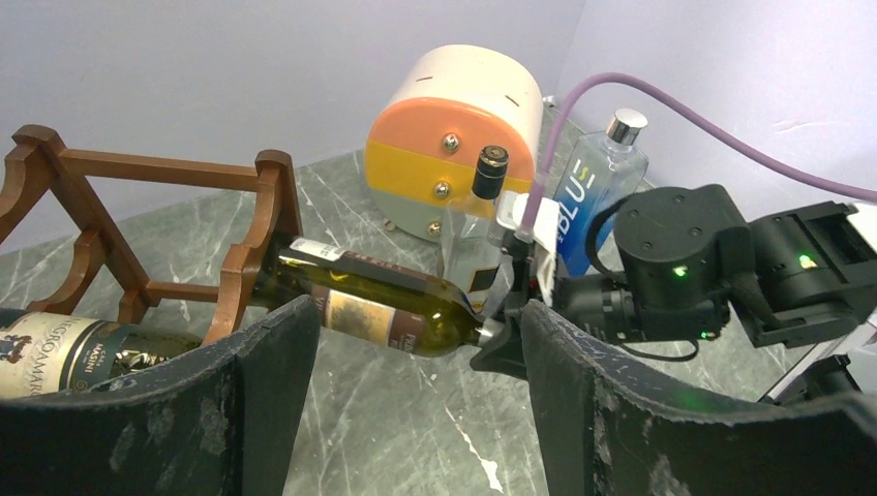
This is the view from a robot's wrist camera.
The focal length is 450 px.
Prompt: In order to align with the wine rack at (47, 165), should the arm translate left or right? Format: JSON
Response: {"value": "left"}

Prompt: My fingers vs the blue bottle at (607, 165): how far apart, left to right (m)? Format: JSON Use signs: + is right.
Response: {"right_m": 0.172}

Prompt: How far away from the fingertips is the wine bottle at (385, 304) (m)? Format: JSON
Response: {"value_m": 0.238}

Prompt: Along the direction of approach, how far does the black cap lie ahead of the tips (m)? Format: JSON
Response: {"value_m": 0.244}

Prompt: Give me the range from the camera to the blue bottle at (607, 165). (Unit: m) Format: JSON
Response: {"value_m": 0.442}

